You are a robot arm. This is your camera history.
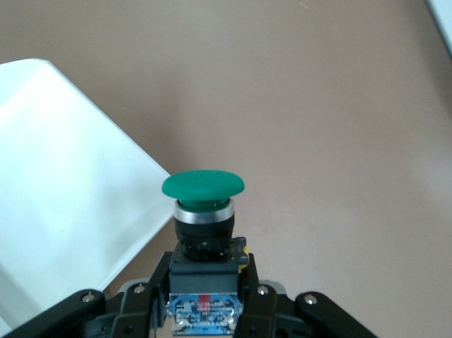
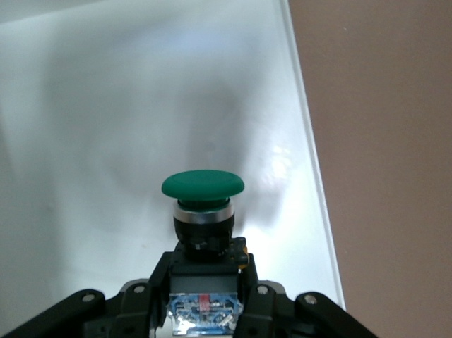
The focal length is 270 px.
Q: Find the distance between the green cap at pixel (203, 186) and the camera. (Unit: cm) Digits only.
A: 13.3
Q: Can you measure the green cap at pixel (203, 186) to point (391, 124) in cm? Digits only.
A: 21.6
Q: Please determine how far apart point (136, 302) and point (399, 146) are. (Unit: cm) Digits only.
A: 26.5
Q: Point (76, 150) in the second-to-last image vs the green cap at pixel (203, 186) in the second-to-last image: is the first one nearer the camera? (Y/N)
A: N
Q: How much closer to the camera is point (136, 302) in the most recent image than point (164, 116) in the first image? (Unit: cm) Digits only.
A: 30.8
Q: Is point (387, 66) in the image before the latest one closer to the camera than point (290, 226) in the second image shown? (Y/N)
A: N
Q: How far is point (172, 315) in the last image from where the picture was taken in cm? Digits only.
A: 13.0
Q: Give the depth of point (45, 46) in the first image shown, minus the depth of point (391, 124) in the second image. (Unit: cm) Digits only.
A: 17.5
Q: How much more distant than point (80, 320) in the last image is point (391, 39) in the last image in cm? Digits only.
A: 15.2
